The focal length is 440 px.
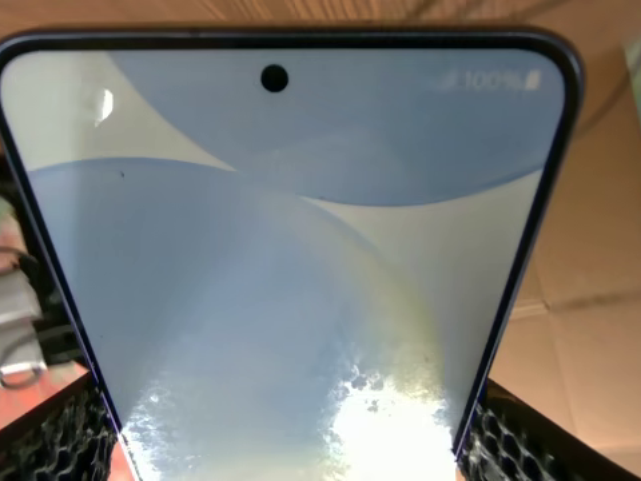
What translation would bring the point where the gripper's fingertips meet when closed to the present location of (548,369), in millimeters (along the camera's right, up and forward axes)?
(463, -225, 798)

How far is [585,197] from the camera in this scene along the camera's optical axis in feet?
2.771

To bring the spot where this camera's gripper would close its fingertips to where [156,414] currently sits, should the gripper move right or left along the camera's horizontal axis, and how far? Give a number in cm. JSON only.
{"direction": "left", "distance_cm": 2.8}

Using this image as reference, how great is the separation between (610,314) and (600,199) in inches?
8.77

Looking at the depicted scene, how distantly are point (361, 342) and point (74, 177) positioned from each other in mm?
54

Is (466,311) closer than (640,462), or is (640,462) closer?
(466,311)

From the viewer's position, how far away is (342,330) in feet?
0.252

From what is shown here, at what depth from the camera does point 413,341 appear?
0.078m

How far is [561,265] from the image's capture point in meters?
0.866

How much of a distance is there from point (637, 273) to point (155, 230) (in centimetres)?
100.0

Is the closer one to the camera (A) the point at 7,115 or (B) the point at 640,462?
(A) the point at 7,115

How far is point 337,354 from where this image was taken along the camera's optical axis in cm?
8.0

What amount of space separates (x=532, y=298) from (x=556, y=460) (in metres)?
0.909

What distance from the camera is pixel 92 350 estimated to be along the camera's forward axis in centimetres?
7.8

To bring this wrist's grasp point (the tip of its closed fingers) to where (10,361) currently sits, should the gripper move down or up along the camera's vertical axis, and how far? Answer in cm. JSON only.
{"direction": "down", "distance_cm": 11.1}

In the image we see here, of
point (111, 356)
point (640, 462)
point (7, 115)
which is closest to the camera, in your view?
point (7, 115)

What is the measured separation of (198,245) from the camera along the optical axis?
67 mm

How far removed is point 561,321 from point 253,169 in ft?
3.162

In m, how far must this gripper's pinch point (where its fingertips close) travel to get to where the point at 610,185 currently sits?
0.932

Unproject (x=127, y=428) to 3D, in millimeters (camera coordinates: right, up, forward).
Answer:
(-42, -40, 91)

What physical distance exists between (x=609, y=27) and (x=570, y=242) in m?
0.404

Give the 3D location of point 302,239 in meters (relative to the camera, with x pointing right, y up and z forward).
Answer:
(-0.003, 0.000, 0.067)

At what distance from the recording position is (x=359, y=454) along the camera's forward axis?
96 millimetres

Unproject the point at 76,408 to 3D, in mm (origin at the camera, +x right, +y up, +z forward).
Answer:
(-43, -30, 74)

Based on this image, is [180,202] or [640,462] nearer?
[180,202]

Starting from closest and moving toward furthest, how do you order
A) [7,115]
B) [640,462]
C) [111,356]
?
[7,115] → [111,356] → [640,462]

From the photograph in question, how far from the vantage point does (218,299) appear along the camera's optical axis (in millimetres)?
73
